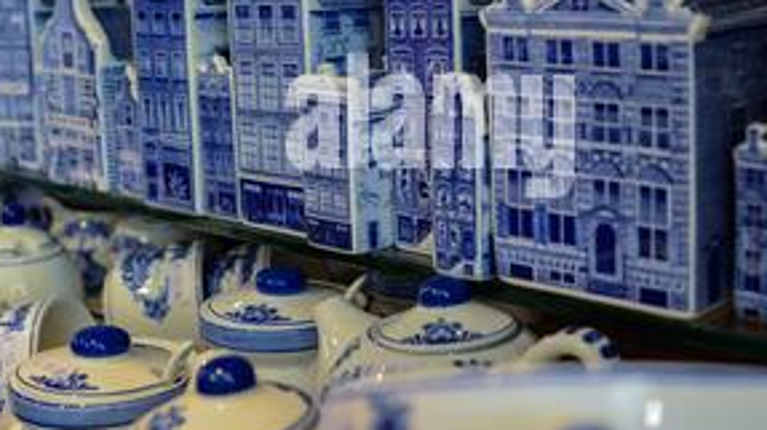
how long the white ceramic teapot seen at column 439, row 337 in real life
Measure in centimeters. around 7.1 cm
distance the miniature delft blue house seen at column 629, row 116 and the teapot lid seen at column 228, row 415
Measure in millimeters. It's about 118 mm.
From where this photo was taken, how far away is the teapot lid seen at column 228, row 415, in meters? Depth: 0.461 m.
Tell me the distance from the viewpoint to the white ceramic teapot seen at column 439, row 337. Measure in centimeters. Depth: 52.1 cm.
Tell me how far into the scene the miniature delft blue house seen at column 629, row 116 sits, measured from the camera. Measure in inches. That's 19.9 in.
